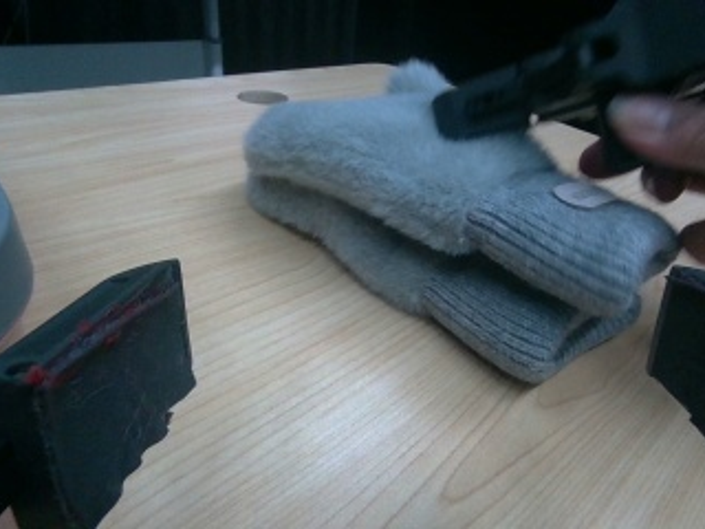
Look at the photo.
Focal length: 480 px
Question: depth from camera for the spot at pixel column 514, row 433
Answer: 17.0 centimeters

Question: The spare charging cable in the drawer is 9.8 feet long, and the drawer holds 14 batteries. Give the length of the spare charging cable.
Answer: 9.8 feet

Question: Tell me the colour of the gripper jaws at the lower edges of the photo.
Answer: The gripper jaws are black.

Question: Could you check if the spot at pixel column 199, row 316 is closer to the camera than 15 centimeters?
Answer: No

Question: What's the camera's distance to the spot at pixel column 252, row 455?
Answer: 15.6 centimeters

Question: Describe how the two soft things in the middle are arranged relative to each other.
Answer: stacked, one on top

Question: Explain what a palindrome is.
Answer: A palindrome is a word or phrase that reads the same forwards and backwards.

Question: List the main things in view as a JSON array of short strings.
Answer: ["fuzzy items with ribbed cuffs", "table", "hand", "black object held in the hand", "gripper jaws", "rounded object at the left edge"]

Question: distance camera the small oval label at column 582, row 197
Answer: 17.6 centimeters

